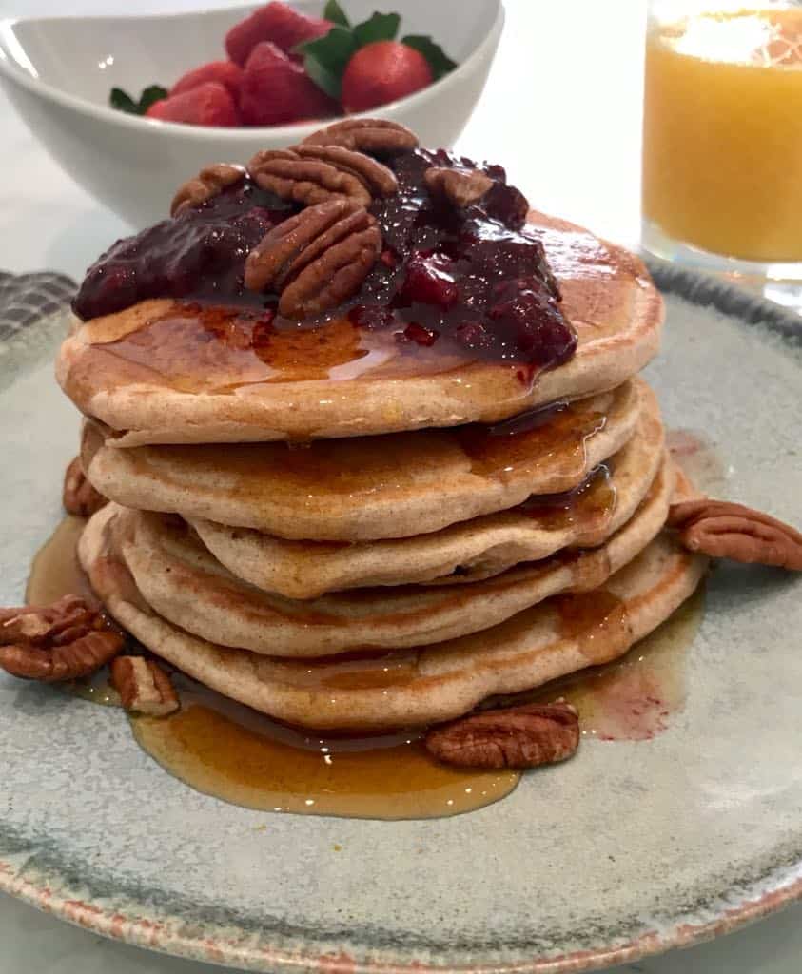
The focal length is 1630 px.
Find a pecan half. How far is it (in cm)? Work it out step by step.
Pixel: (508, 736)
Endpoints: (426, 746), (577, 729)
Size in the image = √((577 - 426)² + (746 - 729)²) = 152 px
Actual size ≈ 2.9 cm
Distance from the camera = focal length × actual size / size in the image = 1630 × 2.9 / 152 = 31.1 cm
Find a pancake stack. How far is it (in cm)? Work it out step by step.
Pixel: (379, 463)
Endpoints: (82, 458), (676, 469)
Size in the image = √((676 - 82)² + (469 - 458)²) = 594 px
Actual size ≈ 11.6 cm
Distance from the camera = focal length × actual size / size in the image = 1630 × 11.6 / 594 = 31.8 cm
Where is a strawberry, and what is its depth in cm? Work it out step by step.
Pixel: (280, 89)
Endpoints: (244, 69), (326, 116)
Size in the image = √((326 - 244)² + (116 - 69)²) = 95 px
Actual size ≈ 3.0 cm
Distance from the camera = focal length × actual size / size in the image = 1630 × 3.0 / 95 = 51.5 cm
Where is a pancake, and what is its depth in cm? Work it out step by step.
Pixel: (426, 667)
Endpoints: (148, 648), (689, 594)
Size in the image = √((689 - 148)² + (648 - 594)²) = 544 px
Actual size ≈ 11.0 cm
Distance from the camera = focal length × actual size / size in the image = 1630 × 11.0 / 544 = 33.0 cm
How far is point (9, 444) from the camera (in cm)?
40.4
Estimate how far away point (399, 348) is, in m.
0.310
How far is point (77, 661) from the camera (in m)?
0.328
